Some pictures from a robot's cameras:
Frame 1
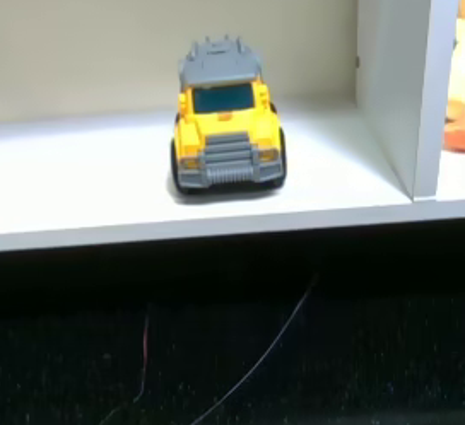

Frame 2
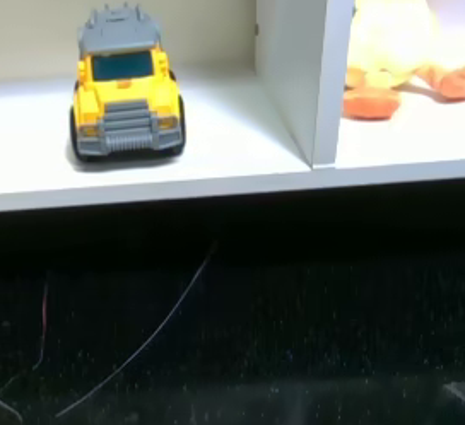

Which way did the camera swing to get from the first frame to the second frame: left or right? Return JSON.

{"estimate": "right"}

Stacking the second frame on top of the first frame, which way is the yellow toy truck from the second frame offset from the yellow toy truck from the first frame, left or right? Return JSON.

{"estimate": "left"}

